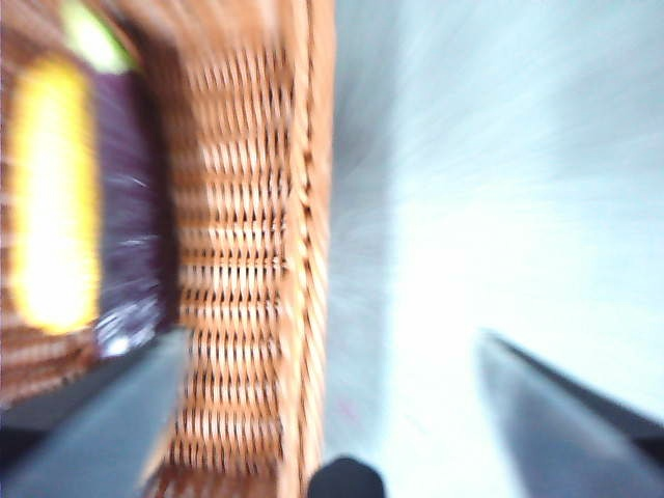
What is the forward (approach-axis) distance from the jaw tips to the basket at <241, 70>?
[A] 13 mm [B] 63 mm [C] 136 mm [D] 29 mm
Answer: [C] 136 mm
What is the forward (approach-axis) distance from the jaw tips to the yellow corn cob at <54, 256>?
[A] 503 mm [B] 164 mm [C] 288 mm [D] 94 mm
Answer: [D] 94 mm
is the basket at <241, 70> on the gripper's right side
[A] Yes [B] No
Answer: [B] No
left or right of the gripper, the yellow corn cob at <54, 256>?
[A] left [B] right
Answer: [A] left
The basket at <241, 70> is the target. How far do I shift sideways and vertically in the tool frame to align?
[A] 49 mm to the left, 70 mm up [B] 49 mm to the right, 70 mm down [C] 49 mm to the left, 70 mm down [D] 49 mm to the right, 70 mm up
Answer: [A] 49 mm to the left, 70 mm up
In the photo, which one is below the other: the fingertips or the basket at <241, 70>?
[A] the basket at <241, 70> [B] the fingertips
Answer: [B] the fingertips
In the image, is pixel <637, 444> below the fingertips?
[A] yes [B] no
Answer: [A] yes
